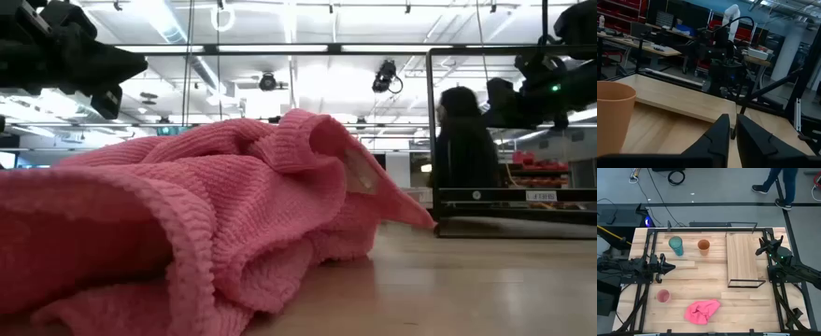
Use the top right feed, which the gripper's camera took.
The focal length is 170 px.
[request] Sideways distance, fingertips to the orange cup at 605,118? Reply in plain English.
[reply] To line the gripper up with the orange cup at 605,118, it needs to move 0.190 m to the left.
[request] i need the depth for the orange cup at 605,118
Reply in plain English.
[reply] In this image, the depth of the orange cup at 605,118 is roughly 0.261 m.
[request] If you want to line up with the shelf board at 682,100, is it a left or a right move? Reply in plain English.
[reply] To center on the shelf board at 682,100, the arm must translate left.
[request] Camera distance of the shelf board at 682,100? Reply in plain English.
[reply] Relative to the camera, the shelf board at 682,100 sits at a depth of 0.529 m.
